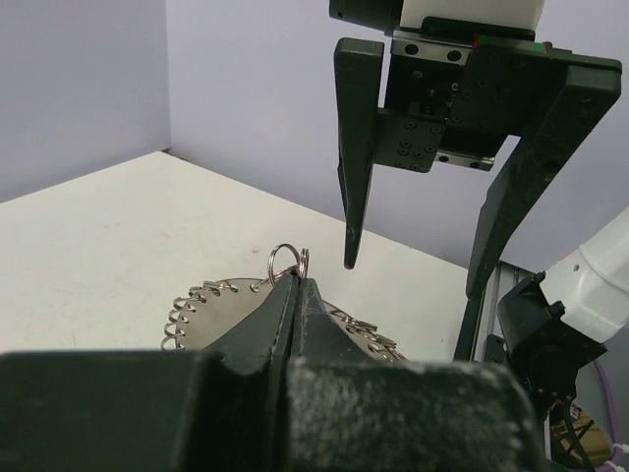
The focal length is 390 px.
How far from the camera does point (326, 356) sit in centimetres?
7.5

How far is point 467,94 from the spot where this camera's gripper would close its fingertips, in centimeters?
12.6

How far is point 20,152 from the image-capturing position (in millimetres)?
620

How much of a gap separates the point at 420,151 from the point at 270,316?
173 millimetres

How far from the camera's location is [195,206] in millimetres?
686

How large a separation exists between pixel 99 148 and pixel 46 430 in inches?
33.02

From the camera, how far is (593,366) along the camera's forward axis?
0.506 meters

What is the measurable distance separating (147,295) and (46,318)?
0.109 meters

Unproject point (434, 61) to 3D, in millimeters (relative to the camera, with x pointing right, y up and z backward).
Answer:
(60, 88, -188)

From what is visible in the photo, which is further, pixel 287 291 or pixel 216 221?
pixel 216 221

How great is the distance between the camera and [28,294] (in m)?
0.459

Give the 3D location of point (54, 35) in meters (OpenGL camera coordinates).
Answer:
(-0.403, 0.319, -0.597)

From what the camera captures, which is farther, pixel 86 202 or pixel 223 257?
pixel 86 202

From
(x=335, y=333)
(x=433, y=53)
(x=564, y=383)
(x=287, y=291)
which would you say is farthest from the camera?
(x=564, y=383)

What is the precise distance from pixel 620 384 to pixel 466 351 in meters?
0.198

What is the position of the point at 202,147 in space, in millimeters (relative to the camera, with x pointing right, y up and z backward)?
(-245, 207, -865)

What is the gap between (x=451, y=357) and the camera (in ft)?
1.580

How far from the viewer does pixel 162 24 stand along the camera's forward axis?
0.759 meters

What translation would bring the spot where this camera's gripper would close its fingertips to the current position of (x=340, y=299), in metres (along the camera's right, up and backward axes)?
(0.044, -0.065, -0.389)

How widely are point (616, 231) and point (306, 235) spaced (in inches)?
17.13

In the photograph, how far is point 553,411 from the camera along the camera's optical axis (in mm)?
405

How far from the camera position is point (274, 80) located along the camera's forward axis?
2.351ft

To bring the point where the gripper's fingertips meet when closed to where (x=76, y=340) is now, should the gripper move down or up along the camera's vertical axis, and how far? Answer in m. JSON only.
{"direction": "down", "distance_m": 0.092}

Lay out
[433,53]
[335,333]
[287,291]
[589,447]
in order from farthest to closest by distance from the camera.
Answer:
1. [589,447]
2. [433,53]
3. [287,291]
4. [335,333]

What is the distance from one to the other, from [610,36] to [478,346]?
16.74 inches

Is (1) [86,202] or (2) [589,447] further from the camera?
(1) [86,202]

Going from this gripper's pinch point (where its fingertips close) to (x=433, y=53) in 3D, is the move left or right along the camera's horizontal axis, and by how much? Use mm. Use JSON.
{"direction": "right", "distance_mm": 62}
